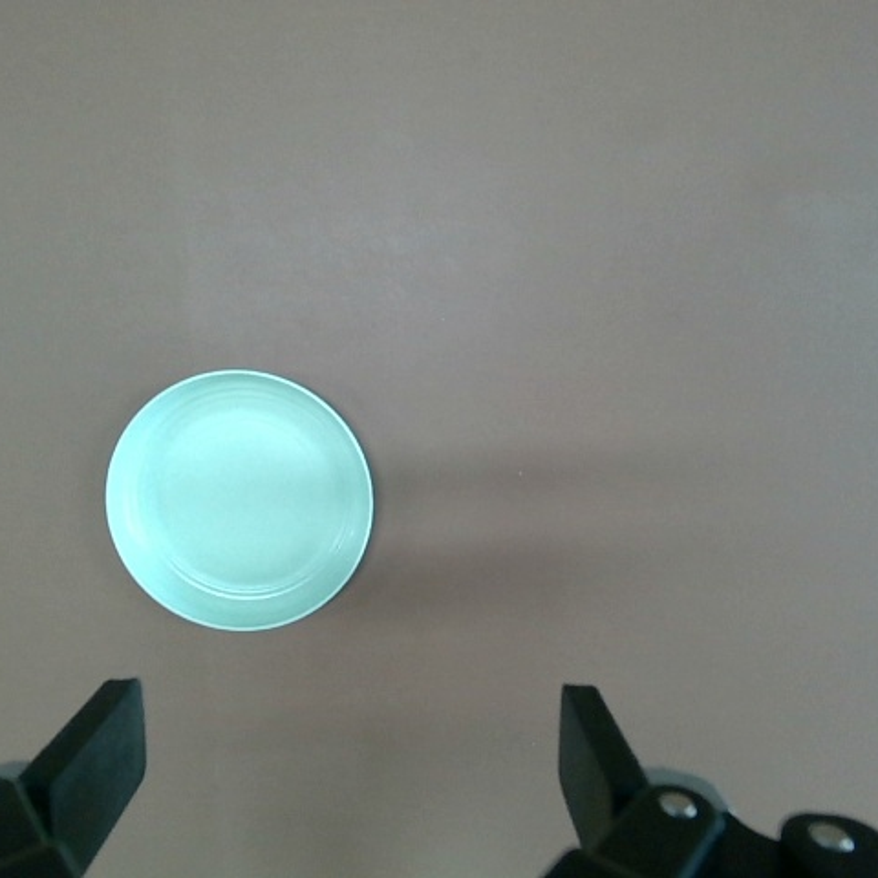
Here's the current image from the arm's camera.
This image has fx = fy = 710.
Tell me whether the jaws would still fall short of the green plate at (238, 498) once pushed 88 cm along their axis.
no
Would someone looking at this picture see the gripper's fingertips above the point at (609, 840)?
Yes.
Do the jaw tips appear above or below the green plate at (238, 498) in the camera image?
The jaw tips appear below the green plate at (238, 498) in the camera image.
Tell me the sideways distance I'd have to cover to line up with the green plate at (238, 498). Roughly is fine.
Something like 11 cm to the left.
